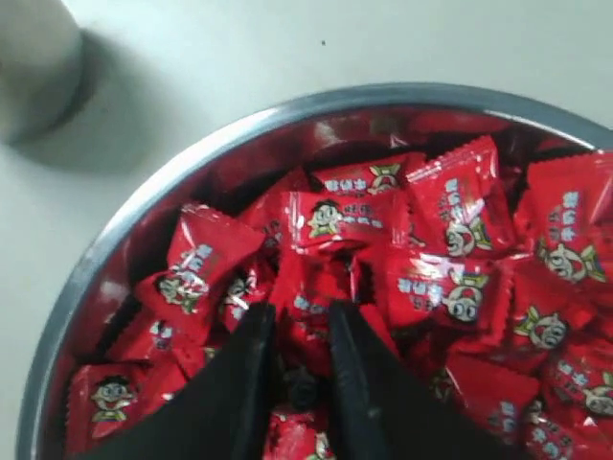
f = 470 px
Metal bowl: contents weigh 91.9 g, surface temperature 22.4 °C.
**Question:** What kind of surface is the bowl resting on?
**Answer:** A plain, pale surface

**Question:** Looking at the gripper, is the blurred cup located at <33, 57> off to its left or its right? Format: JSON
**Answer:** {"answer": "left"}

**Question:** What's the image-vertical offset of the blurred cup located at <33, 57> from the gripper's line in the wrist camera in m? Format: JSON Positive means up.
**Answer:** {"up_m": 0.064}

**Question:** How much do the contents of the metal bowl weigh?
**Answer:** The contents of the metal bowl weigh 91.9 g.

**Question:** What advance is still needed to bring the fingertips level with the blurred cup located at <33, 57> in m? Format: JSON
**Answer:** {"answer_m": 0.071}

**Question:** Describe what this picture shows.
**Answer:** A round metal bowl full of small red wrapped packets with cartoon faces sits on a pale surface, with dark gripper fingers reaching in from the bottom.

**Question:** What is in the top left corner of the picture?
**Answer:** It is a blurry, pale, rounded object that looks like part of a cup or container.

